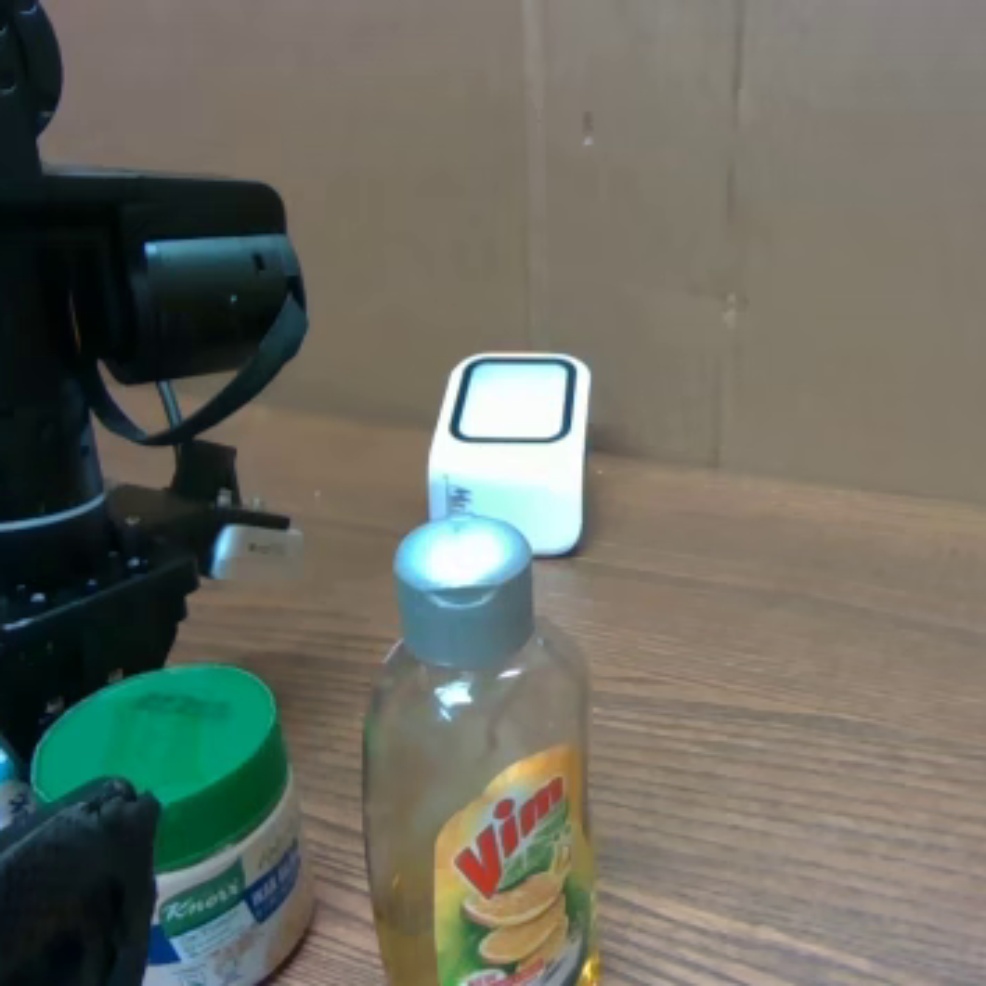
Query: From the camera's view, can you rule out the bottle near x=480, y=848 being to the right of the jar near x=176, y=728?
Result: no
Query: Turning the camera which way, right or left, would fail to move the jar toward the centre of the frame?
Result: right
